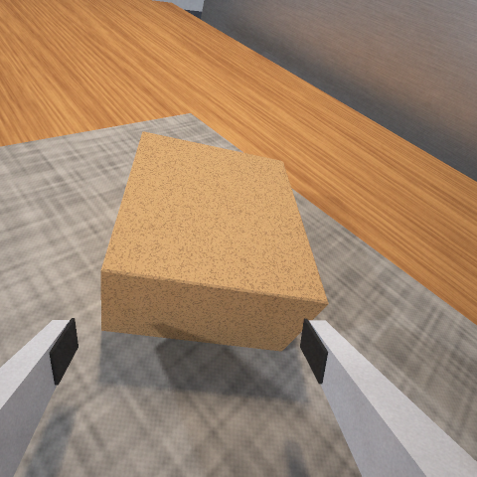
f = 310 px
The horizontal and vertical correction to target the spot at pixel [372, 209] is 7 in right and 0 in up.
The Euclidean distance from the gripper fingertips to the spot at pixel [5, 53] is 16 in.
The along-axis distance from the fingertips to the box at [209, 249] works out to 1 in.
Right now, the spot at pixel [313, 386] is 3 in from the gripper tips.
